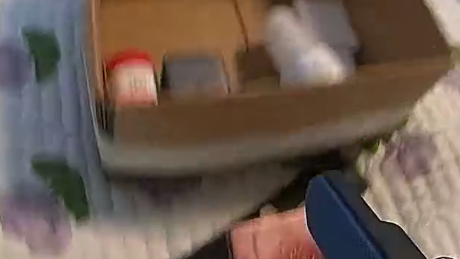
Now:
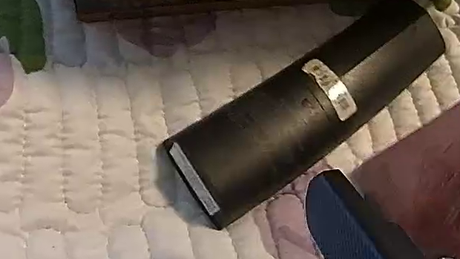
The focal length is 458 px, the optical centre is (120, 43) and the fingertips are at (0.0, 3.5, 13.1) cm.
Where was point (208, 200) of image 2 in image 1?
out of view
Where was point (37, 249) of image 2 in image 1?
out of view
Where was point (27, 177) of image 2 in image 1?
out of view
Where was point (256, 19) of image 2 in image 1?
[229, 177]
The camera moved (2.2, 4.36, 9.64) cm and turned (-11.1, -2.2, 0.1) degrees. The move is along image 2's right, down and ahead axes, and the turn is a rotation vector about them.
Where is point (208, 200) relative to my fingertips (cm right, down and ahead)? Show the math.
Match in image 1: out of view, so can't triangulate
Estimated depth ≈ 15.4 cm
Right of the camera ≈ 3.1 cm
Down from the camera ≈ 5.6 cm
From the fingertips = (right, down, depth) − fingertips = (3.1, 5.6, 15.4) − (0.0, 3.5, 13.1) = (3.1, 2.1, 2.3) cm
Between the fingers? no
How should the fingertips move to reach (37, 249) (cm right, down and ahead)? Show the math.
Match in image 1: out of view, so can't triangulate
Estimated depth ≈ 14.3 cm
Right of the camera ≈ -2.8 cm
Down from the camera ≈ 7.0 cm
From the fingertips = (right, down, depth) − fingertips = (-2.8, 7.0, 14.3) − (0.0, 3.5, 13.1) = (-2.8, 3.5, 1.2) cm
Between the fingers? no
